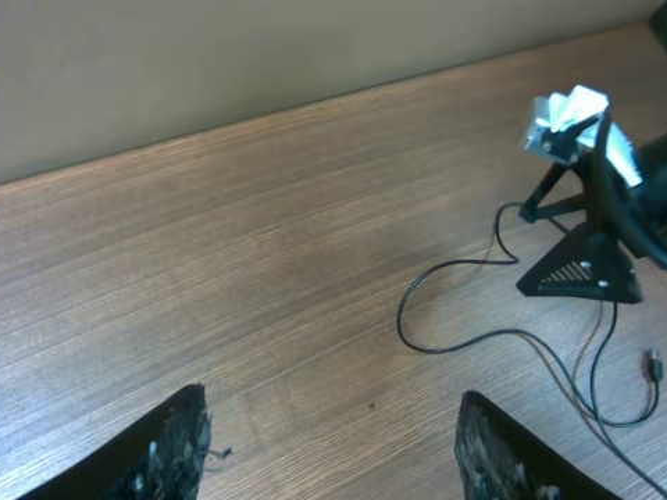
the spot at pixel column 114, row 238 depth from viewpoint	441 millimeters
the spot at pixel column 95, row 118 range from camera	438 millimeters
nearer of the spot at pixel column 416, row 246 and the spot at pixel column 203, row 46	the spot at pixel column 203, row 46
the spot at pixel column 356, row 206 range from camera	494 millimeters
